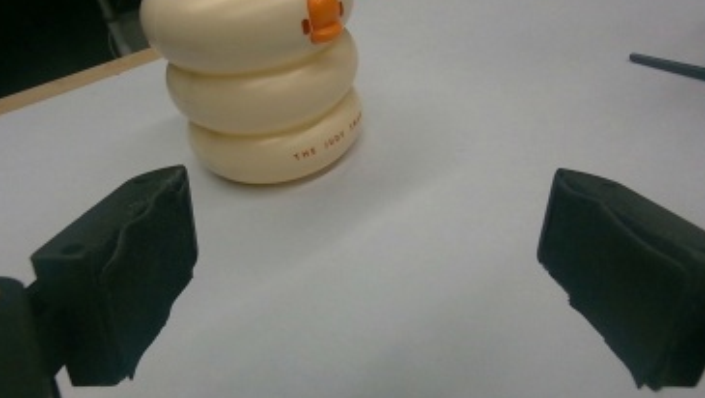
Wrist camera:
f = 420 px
| the cream ringed holder located at 259,82 distance from viewpoint (millimetres) | 187 |
| the small orange duck located at 323,12 camera depth (millimetres) | 177 |
| foreground pick, the spot at 422,155 vs the spot at 255,339 | spot at 255,339 |
| the spot at 261,97 camera depth (millimetres) | 190 |
| the spot at 304,255 distance to camera (millimetres) | 189 |
